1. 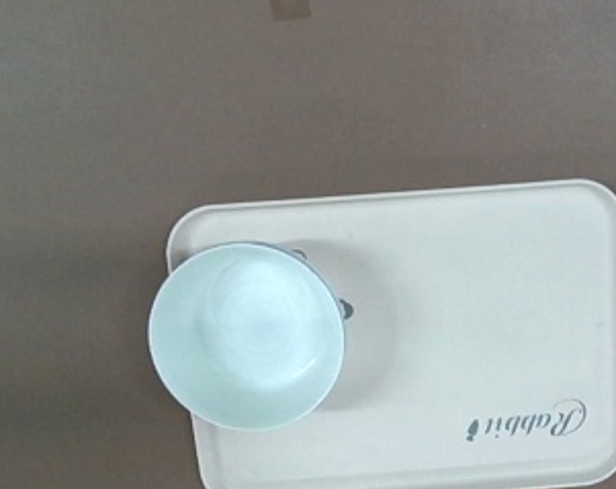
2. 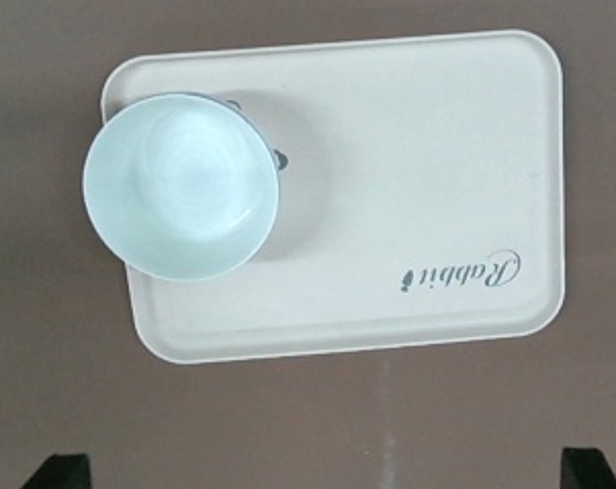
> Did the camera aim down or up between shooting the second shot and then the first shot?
Up
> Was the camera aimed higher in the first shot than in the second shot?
Yes
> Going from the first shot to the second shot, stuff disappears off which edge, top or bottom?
Top
